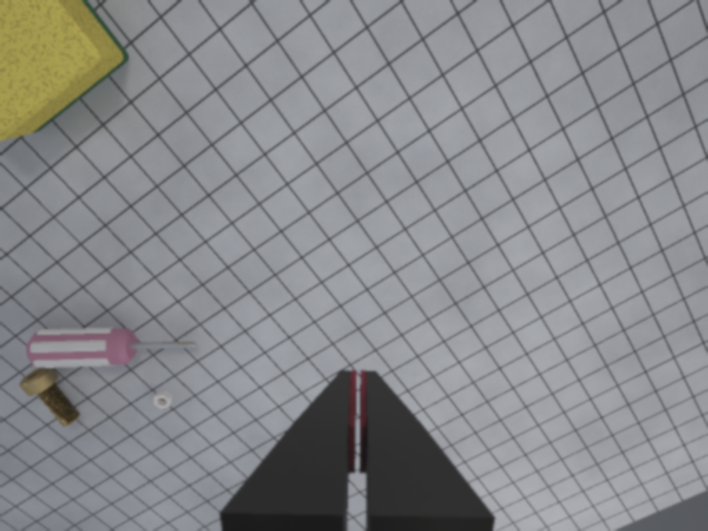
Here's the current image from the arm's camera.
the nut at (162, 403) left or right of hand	Left.
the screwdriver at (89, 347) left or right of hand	Left.
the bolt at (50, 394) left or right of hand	Left.
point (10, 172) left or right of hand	Left.
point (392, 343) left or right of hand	Right.
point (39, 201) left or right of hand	Left.
